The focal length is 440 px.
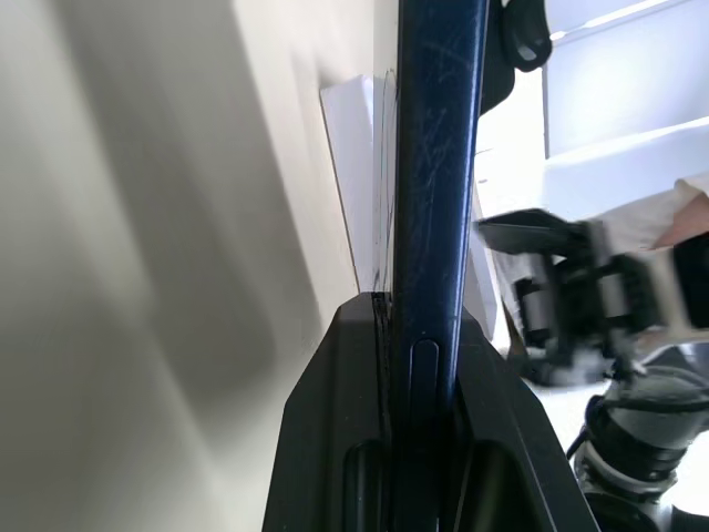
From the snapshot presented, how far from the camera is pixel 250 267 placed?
5.57 inches

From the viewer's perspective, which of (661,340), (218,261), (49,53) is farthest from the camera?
(661,340)

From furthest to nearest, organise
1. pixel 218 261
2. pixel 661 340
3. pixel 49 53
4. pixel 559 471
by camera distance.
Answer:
pixel 661 340
pixel 218 261
pixel 49 53
pixel 559 471

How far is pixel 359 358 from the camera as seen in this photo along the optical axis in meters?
0.070

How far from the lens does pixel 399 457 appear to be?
6.3cm

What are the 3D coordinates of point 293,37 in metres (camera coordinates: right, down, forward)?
(-0.030, -0.112, 0.209)

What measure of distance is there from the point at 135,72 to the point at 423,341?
107 mm

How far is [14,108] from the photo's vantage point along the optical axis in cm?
8.4

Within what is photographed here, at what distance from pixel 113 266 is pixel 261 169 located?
0.254 ft

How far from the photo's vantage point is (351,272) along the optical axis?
224 millimetres

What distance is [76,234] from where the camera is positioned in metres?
0.090

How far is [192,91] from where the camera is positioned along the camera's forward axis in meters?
0.134

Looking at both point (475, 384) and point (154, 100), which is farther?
point (154, 100)

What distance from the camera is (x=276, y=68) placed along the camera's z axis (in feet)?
0.612

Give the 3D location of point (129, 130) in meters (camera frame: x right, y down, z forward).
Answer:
(-0.057, -0.035, 0.108)

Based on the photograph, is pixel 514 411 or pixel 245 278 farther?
pixel 245 278

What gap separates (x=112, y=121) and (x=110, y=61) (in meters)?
0.017

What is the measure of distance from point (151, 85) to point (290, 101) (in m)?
0.084

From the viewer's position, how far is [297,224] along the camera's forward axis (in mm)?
176

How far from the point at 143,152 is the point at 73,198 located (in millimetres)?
26

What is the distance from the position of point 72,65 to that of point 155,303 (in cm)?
5.7

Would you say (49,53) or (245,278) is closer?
(49,53)

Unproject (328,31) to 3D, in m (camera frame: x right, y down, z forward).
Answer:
(-0.016, -0.140, 0.254)
